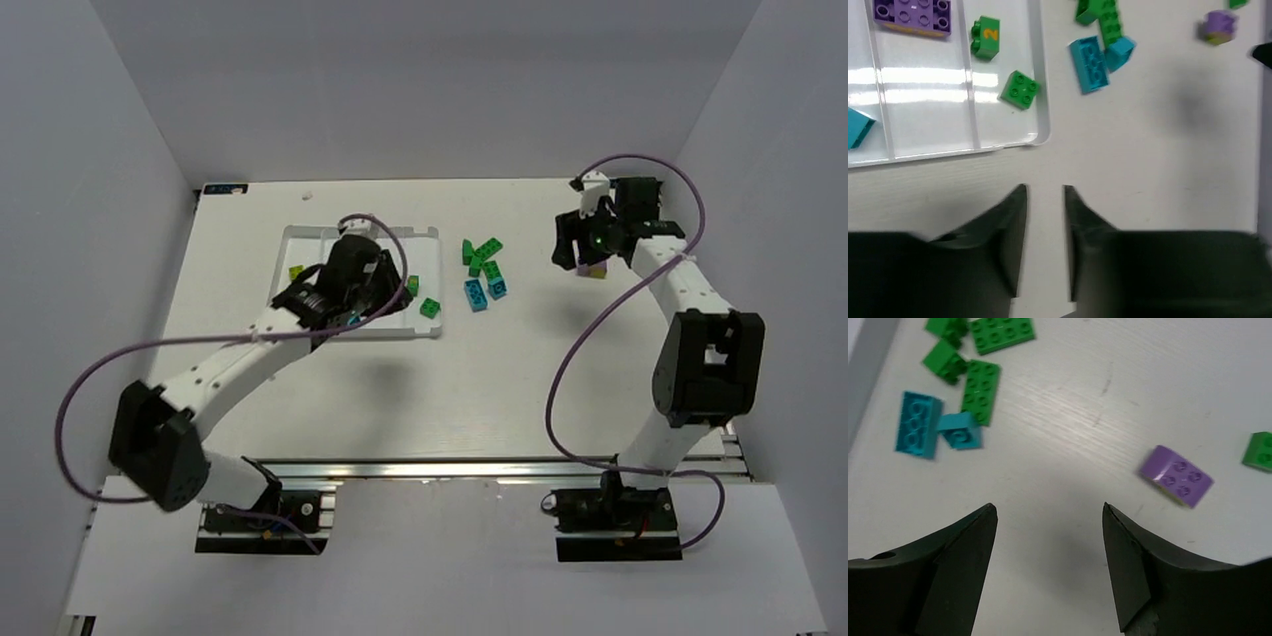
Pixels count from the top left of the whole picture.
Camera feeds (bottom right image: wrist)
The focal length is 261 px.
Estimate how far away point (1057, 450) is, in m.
0.276
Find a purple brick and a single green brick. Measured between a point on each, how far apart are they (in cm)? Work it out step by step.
Purple brick: at (1176, 475), depth ≈ 22.9 cm
Single green brick: at (1261, 450), depth ≈ 24.2 cm
Gap across the image ≈ 9.0 cm
Depth gap = 24.2 − 22.9 = 1.3 cm
Distance = √(gap across the image² + depth gap²) = √(9.0² + 1.3²) = 9.1 cm
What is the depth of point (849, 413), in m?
0.273
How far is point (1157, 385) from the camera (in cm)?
26.3
